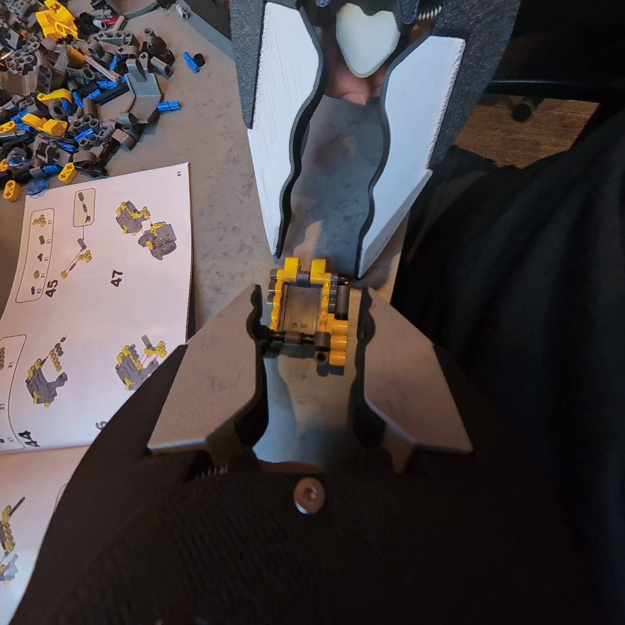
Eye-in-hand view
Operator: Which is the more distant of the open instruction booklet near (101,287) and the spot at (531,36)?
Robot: The more distant is the spot at (531,36).
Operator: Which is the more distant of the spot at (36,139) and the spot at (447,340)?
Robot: The more distant is the spot at (36,139).
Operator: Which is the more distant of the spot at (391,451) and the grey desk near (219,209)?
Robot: The more distant is the grey desk near (219,209).
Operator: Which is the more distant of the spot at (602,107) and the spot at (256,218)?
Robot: The more distant is the spot at (602,107).
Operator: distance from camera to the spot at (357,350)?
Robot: Looks like 15 cm.
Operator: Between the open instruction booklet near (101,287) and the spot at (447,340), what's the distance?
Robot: Somewhere around 21 cm.
